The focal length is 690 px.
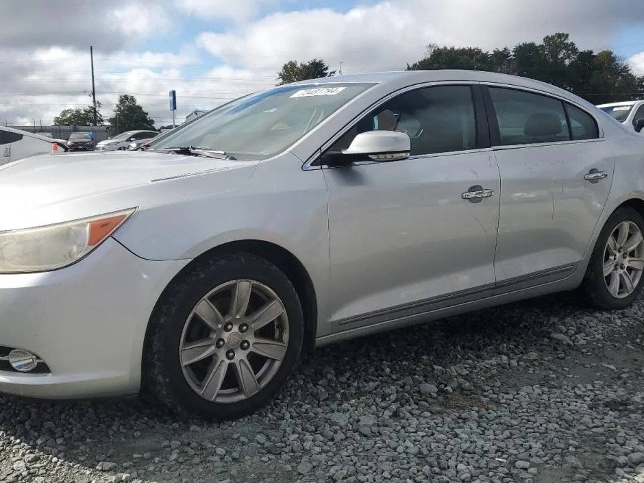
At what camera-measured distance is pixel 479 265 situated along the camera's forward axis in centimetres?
400

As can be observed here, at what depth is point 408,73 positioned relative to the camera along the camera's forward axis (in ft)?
13.3

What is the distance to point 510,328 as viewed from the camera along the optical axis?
469 cm

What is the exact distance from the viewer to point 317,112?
12.1 feet

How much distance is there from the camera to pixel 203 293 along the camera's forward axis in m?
2.96

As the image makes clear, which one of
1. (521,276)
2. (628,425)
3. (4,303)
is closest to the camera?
(4,303)

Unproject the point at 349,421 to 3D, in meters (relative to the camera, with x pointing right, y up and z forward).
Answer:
(0.13, -0.84, 3.23)

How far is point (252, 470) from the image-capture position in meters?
2.76

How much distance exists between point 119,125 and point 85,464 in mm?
69999

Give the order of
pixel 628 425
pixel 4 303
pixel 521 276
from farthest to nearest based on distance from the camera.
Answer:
pixel 521 276 > pixel 628 425 > pixel 4 303

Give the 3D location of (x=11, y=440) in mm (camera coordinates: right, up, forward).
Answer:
(-1348, -865, 2958)

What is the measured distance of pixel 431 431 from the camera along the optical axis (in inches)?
123

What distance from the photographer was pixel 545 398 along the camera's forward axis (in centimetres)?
354

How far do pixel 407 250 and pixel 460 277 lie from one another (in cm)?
47

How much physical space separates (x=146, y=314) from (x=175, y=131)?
1933 millimetres

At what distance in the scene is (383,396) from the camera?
353 centimetres

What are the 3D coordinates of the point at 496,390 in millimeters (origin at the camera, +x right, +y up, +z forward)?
(916, -782, 3658)

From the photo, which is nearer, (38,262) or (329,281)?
(38,262)

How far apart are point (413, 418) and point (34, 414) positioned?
70.3 inches

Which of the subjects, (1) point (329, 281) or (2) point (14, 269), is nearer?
(2) point (14, 269)

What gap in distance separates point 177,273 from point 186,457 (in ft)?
2.52

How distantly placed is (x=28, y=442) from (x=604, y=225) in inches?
150

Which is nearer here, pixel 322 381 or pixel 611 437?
pixel 611 437
